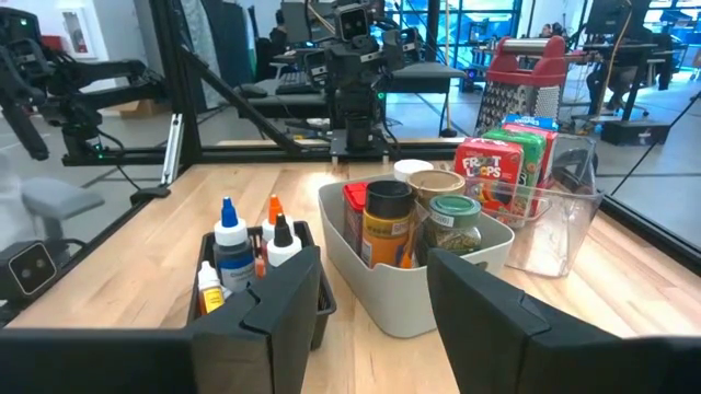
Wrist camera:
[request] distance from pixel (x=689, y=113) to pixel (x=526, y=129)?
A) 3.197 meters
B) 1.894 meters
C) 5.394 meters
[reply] C) 5.394 meters
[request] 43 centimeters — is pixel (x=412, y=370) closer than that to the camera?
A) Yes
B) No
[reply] A) Yes
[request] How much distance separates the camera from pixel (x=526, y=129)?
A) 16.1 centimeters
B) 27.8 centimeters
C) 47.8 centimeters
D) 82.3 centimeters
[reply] C) 47.8 centimeters
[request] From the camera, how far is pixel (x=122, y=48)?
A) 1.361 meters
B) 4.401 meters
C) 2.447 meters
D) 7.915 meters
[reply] B) 4.401 meters
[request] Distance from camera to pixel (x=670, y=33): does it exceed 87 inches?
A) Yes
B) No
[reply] A) Yes
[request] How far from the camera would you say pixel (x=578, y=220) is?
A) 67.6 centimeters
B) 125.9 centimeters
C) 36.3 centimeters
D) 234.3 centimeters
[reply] C) 36.3 centimeters
